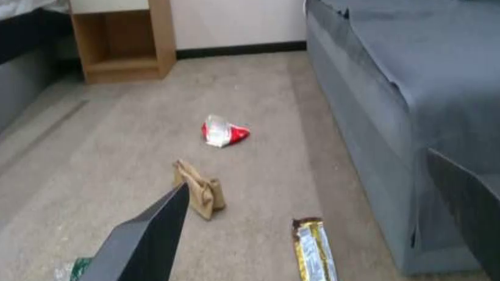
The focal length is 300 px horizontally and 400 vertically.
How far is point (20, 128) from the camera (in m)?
1.124
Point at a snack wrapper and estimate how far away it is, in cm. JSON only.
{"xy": [317, 268], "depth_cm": 56.6}
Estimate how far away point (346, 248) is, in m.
0.620
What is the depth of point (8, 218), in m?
0.729
